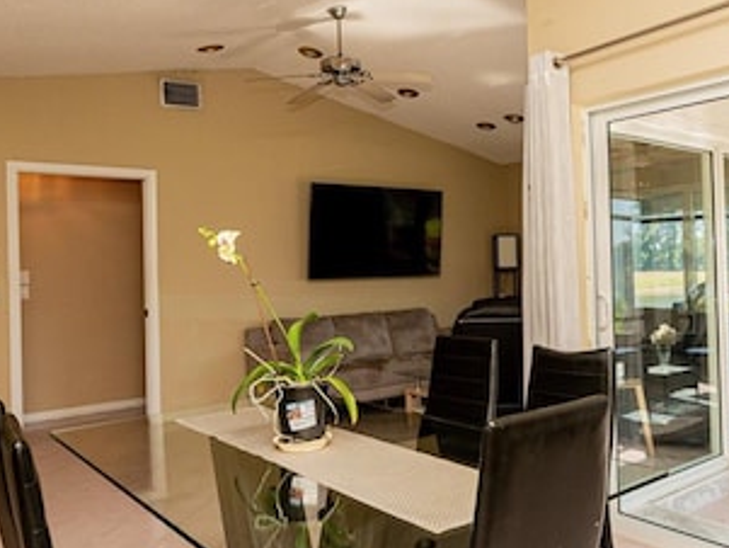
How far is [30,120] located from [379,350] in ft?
10.9

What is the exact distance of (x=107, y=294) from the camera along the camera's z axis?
6.77 m

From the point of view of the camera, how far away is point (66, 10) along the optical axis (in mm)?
4015

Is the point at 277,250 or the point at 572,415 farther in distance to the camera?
the point at 277,250

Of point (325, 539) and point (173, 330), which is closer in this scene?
point (325, 539)

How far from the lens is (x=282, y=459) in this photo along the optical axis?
220cm

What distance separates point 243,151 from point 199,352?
69.0 inches

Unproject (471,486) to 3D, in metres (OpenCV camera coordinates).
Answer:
(0.29, 0.55, 1.86)

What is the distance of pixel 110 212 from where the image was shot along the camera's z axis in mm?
6756

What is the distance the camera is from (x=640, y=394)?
3.46m

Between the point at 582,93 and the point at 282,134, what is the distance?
3.86 m

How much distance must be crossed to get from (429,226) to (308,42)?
258cm

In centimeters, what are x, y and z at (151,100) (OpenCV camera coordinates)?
(-167, -139, 592)

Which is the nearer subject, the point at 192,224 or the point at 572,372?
the point at 572,372

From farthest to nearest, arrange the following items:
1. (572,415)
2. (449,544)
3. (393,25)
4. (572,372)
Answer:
(393,25)
(572,372)
(449,544)
(572,415)

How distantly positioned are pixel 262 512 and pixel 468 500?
0.50 meters

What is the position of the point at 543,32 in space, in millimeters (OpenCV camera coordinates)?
(857, -1143, 3263)

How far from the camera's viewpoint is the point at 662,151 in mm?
3250

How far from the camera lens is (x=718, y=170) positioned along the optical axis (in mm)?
3284

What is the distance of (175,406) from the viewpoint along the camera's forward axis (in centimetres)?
604

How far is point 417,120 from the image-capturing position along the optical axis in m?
7.08

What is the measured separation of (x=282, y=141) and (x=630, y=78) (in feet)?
13.5

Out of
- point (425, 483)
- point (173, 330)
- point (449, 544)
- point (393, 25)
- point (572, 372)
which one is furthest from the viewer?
point (173, 330)
